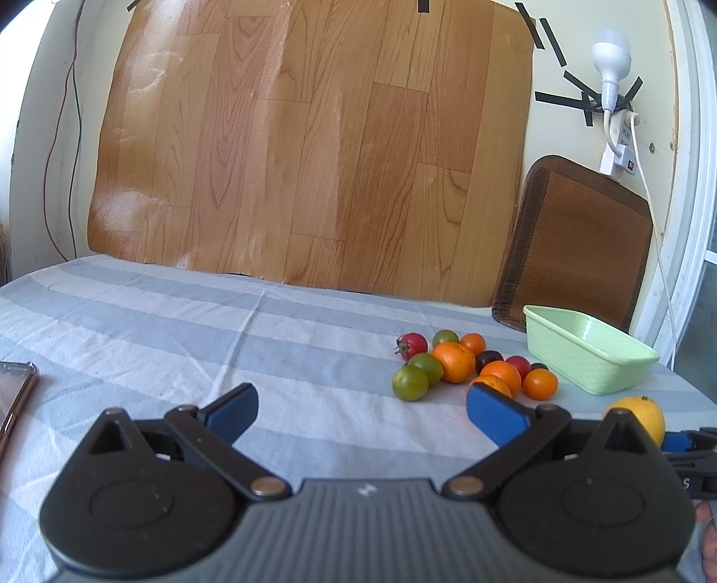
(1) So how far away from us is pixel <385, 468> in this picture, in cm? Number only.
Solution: 18.2
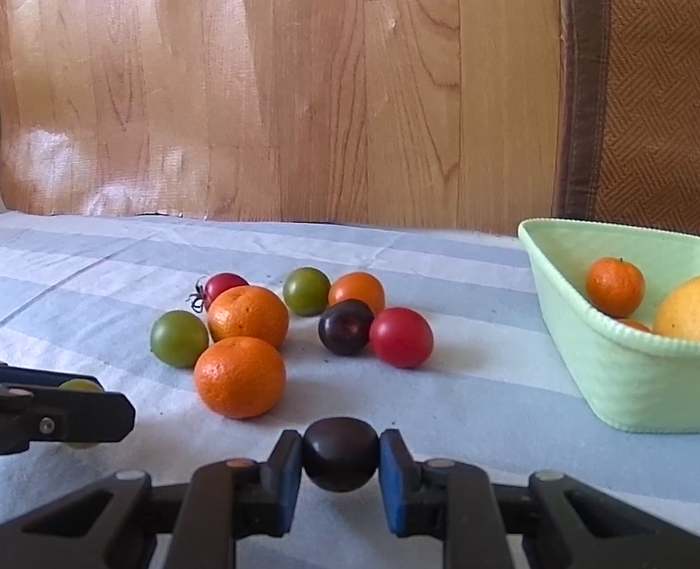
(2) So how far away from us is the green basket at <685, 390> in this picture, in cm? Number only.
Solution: 16.4
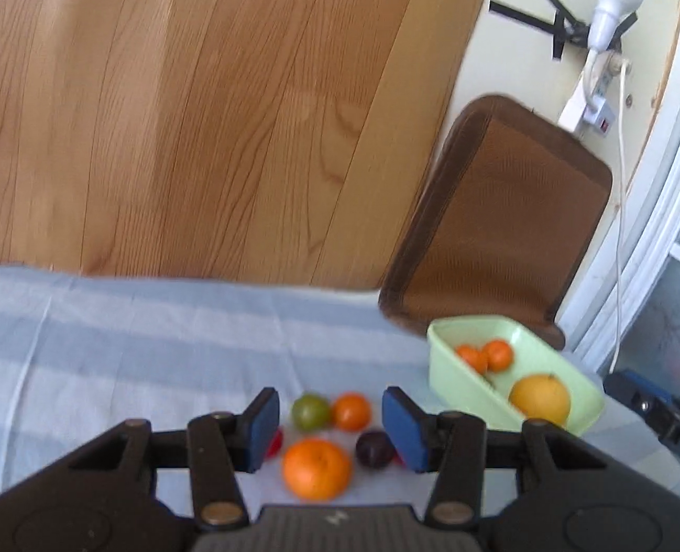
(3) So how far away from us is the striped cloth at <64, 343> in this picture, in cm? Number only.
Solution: 24.7
